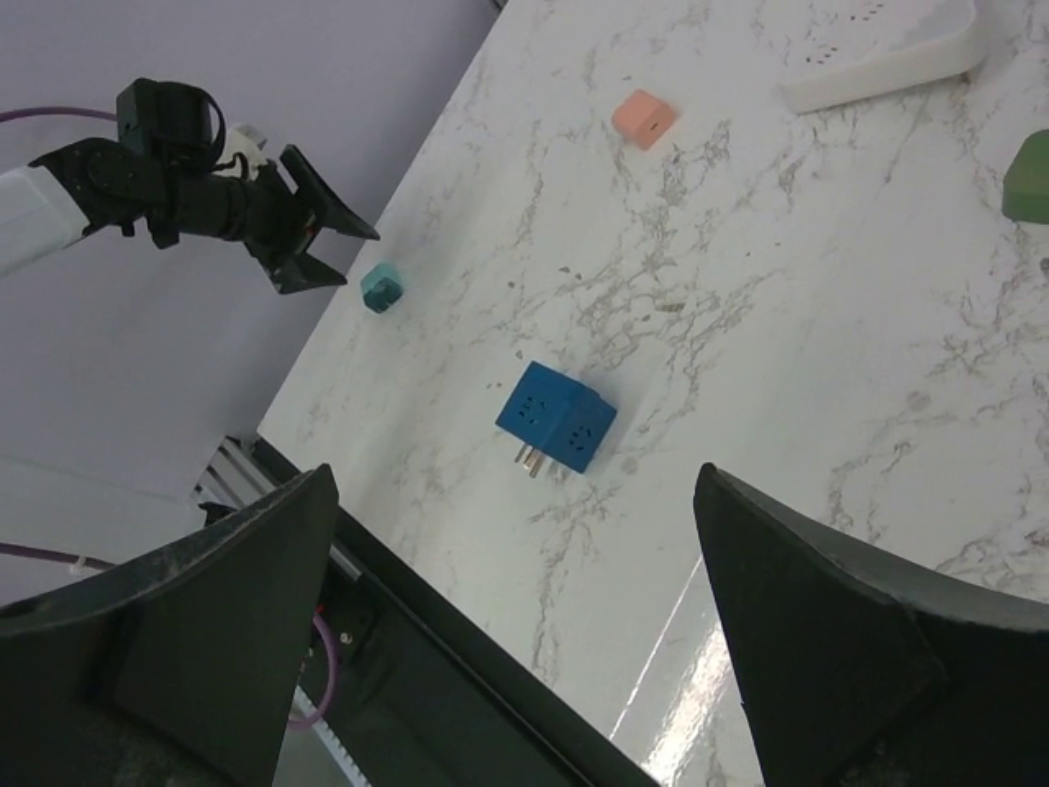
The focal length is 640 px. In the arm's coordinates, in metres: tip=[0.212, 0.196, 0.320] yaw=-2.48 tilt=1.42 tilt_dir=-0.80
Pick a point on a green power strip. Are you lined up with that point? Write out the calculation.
Green power strip: pixel (1028, 204)
Where the gripper would land if lowered vertically: (817, 647)
Offset right in the image ≈ 0.177 m
Offset up in the image ≈ 0.229 m
Image right, in the arm's axes = (cos(yaw), sin(yaw)) = (cos(-2.48), sin(-2.48)) = (-0.789, -0.614)
Image up, in the arm's axes = (-sin(yaw), cos(yaw)) = (0.614, -0.789)
Move = offset right × image right + offset up × image up = 0.177 × (-0.789, -0.614) + 0.229 × (0.614, -0.789) = (0.001, -0.289) m
Goal = tip + move = (0.212, 0.196) + (0.001, -0.289) = (0.213, -0.093) m
Distance to move = √(0.001² + (-0.289)²) = 0.289 m
Lined up (within 0.02 m)? 0.289 ≥ 0.02, so no
